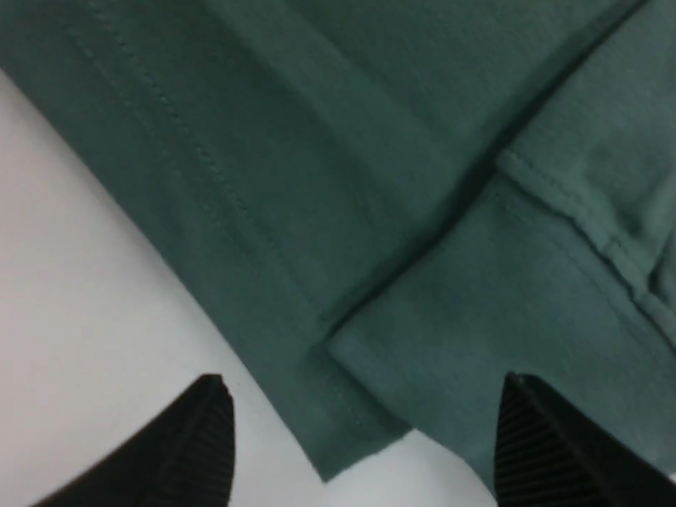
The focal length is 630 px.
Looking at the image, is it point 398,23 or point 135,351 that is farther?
point 135,351

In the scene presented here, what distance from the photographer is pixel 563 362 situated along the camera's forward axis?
143 millimetres

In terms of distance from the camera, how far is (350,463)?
0.525 ft

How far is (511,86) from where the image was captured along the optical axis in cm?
12.7

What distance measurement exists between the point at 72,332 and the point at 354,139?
7.8cm

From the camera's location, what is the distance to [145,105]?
0.13m

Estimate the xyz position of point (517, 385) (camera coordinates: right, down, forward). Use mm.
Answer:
(31, 23, 109)

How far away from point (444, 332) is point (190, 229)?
2.37 inches

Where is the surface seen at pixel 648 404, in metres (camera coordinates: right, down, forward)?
(0.072, 0.035, 0.147)

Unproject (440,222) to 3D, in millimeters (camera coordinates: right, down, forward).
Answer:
(22, -7, 137)

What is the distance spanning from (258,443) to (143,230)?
2.50 inches

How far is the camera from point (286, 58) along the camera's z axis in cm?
12.5

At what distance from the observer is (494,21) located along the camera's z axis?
0.12 m

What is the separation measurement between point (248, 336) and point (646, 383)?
0.302 feet

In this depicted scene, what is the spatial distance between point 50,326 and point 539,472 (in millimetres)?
110

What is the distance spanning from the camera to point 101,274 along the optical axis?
0.14 metres

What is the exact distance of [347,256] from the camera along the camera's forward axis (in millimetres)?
142

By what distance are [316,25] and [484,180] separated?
47 mm

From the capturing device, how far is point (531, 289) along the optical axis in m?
0.14
